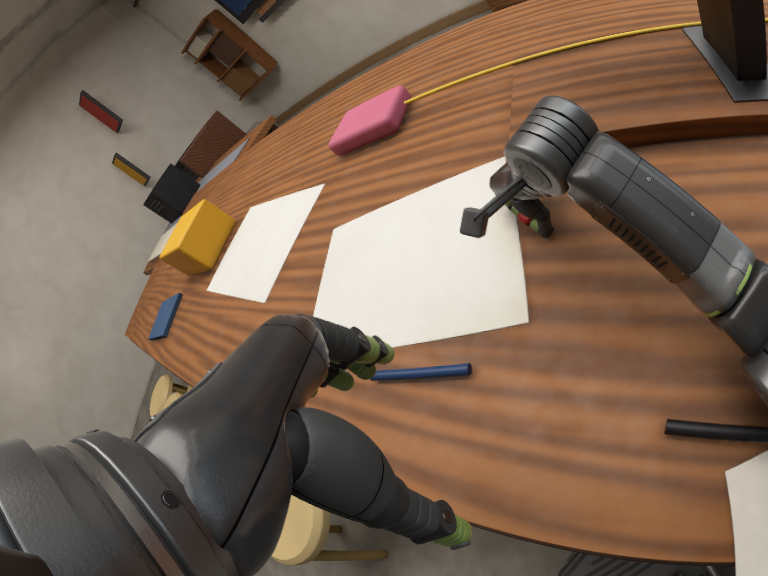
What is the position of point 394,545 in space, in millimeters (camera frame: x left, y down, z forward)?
(-40, 978, 1078)

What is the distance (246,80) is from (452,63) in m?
4.860

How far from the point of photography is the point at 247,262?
3.469 ft

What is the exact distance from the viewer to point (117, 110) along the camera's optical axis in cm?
341.2

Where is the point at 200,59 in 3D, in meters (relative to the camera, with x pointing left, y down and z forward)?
(2.843, -3.540, 4.082)

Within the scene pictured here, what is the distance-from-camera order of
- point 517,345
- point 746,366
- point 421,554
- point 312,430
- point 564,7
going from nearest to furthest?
point 312,430, point 746,366, point 517,345, point 564,7, point 421,554

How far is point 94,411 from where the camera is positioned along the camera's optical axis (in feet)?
10.439

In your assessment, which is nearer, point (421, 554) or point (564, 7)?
point (564, 7)

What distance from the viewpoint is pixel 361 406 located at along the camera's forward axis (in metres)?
0.509

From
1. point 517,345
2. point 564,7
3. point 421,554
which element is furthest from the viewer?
point 421,554

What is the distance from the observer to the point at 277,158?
4.757 ft

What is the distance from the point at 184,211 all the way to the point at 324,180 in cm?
238.9

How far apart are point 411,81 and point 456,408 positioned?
3.243 ft

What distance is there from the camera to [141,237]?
3842mm

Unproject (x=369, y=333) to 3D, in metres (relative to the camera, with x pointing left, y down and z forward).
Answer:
(0.024, 0.074, 0.569)

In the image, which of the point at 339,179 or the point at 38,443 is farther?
the point at 38,443

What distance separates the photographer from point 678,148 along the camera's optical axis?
35.0cm

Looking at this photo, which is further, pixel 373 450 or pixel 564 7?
pixel 564 7

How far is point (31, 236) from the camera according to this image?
2656mm

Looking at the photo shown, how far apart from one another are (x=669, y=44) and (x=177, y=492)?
807 mm

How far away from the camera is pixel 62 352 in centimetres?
294.7

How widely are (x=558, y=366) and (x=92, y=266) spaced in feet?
16.021

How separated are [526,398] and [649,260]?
206 millimetres
